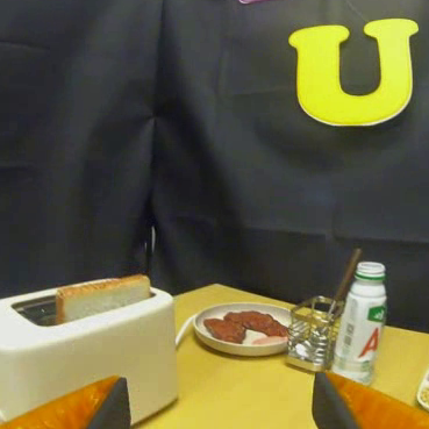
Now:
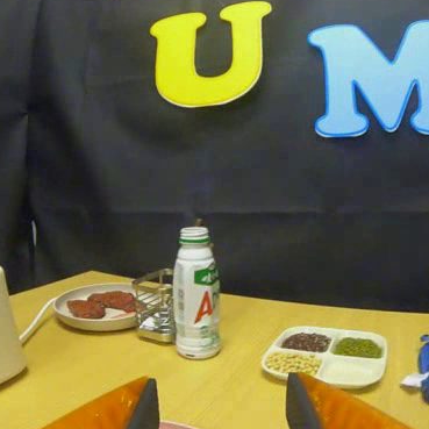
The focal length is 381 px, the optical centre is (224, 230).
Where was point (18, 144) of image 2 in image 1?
[143, 149]
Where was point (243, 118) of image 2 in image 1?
[387, 141]
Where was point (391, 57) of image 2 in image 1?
out of view
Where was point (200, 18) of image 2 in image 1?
[343, 31]
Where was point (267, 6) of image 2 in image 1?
[413, 25]
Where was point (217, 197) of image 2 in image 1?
[359, 221]
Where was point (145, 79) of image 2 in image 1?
[284, 92]
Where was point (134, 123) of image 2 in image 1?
[272, 137]
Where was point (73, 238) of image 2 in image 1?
[197, 248]
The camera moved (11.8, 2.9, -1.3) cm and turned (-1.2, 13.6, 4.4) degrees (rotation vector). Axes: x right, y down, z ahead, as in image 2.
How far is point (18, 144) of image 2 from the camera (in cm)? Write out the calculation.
In image 1: (143, 149)
Lens distortion: too large to triangulate
Estimated depth ≈ 102.9 cm
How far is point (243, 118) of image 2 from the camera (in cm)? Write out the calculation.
In image 1: (387, 141)
Lens distortion: too large to triangulate
Estimated depth ≈ 81.7 cm
